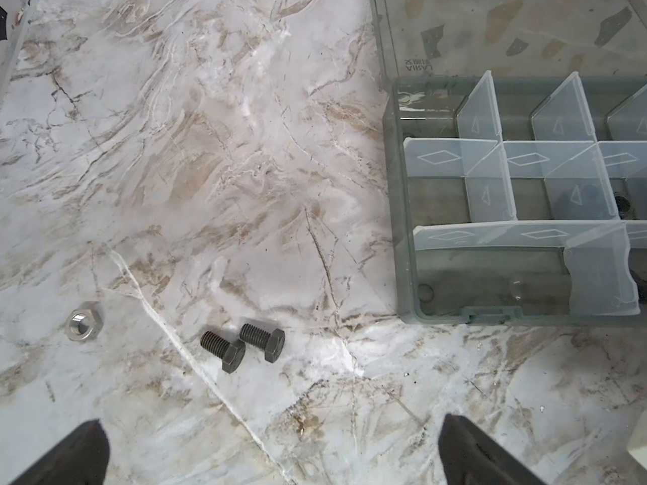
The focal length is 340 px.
> Someone faces the lens and wants the silver nut at (85,321). Starting from the black bolt at (266,340), which way should they reach, their right or left?
right
> Which arrow key, left or right, moves a cursor on this image from the black bolt at (266,340) toward the silver nut at (85,321)?
left
